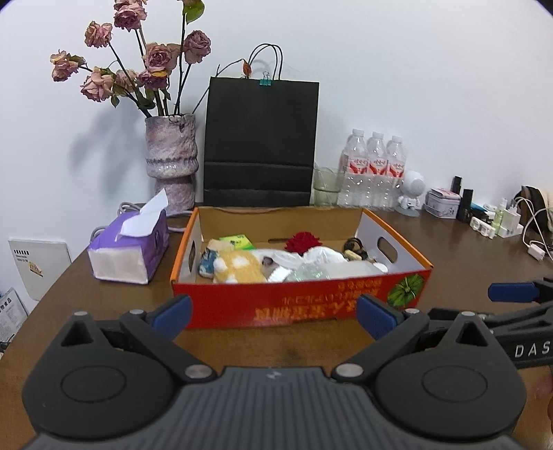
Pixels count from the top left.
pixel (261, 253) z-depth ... 35 centimeters
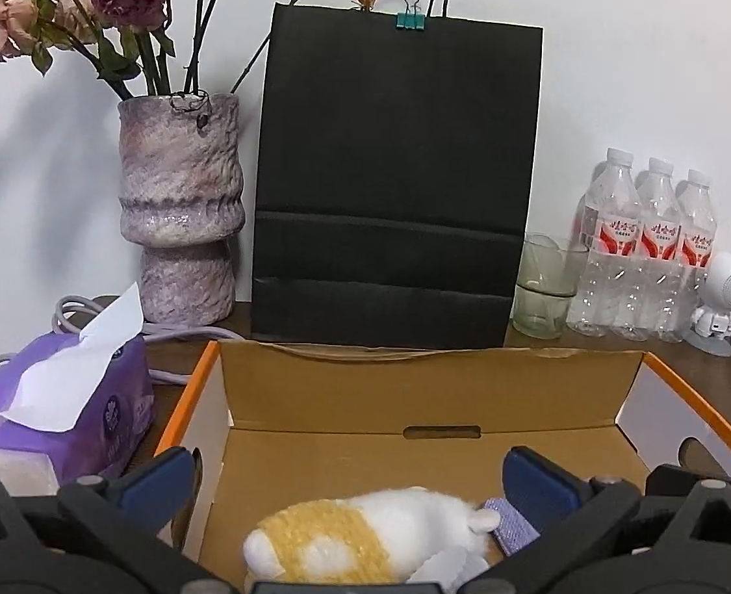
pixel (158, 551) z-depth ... 6 centimeters
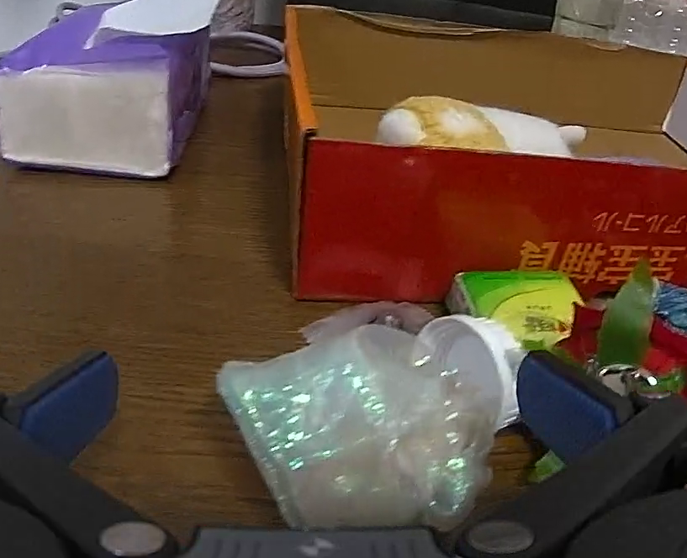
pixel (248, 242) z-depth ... 28 centimeters
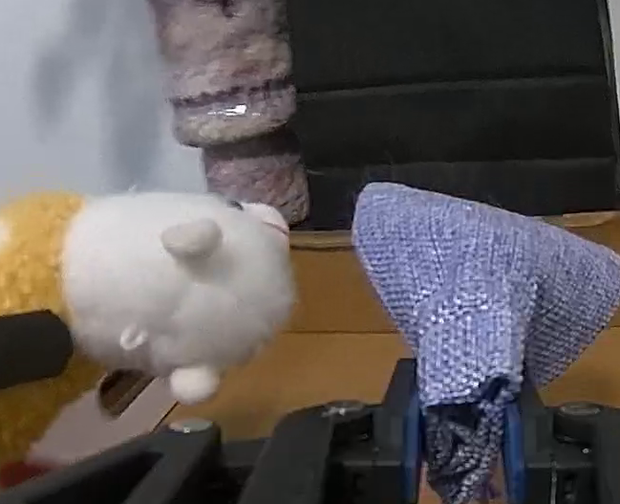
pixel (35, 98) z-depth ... 90 centimeters
